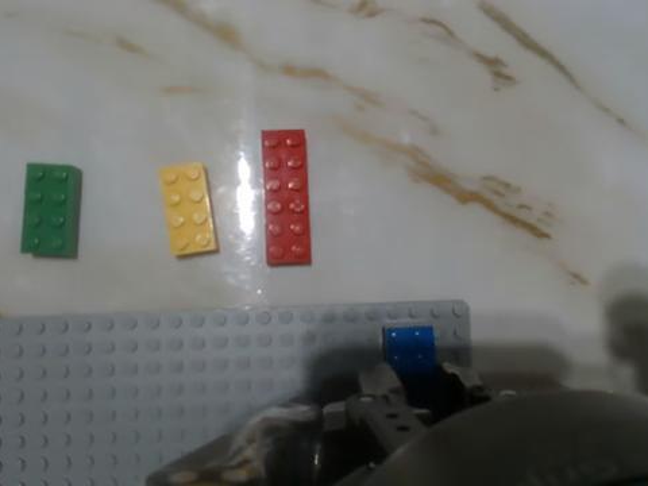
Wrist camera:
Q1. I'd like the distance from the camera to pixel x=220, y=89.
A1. 22.8 centimeters.

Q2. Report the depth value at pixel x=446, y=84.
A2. 23.3 centimeters.

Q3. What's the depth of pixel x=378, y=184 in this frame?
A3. 22.9 centimeters.

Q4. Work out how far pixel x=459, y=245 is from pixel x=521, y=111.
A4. 5.6 centimeters.

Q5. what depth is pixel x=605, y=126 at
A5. 23.6 centimeters.

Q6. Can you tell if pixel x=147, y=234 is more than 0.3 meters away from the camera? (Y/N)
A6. N.

